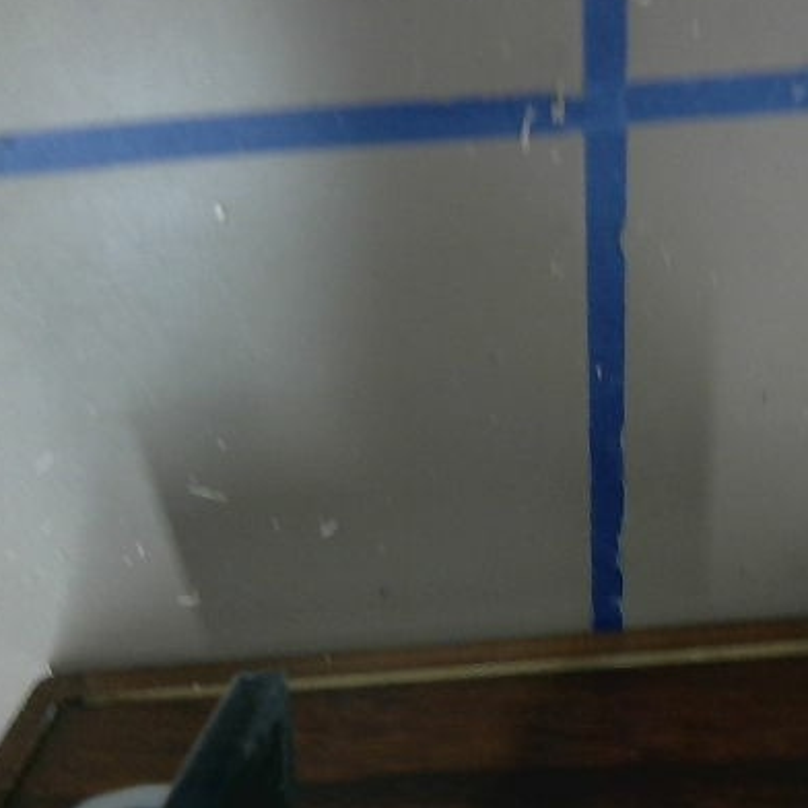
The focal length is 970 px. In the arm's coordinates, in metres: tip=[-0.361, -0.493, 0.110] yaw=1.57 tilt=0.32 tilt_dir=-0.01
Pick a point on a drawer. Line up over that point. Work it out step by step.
Drawer: pixel (607, 767)
Going straight down, the gripper lands at: (550, 373)
Gap right in the image ≈ 0.015 m
Gap up in the image ≈ -0.091 m
Image right, in the arm's axes = (cos(yaw), sin(yaw)) = (cos(1.57), sin(1.57)) = (0.001, 1.000)
Image up, in the arm's axes = (-sin(yaw), cos(yaw)) = (-1.000, 0.001)
Move = gap right × image right + gap up × image up = 0.015 × (0.001, 1.000) + (-0.091) × (-1.000, 0.001) = (0.091, 0.015) m
Target = tip + move = (-0.361, -0.493) + (0.091, 0.015) = (-0.270, -0.478) m
Distance to move = √(0.091² + 0.015²) = 0.092 m
Lined up to begin with (within 0.02 m)? 0.092 ≥ 0.02, so no
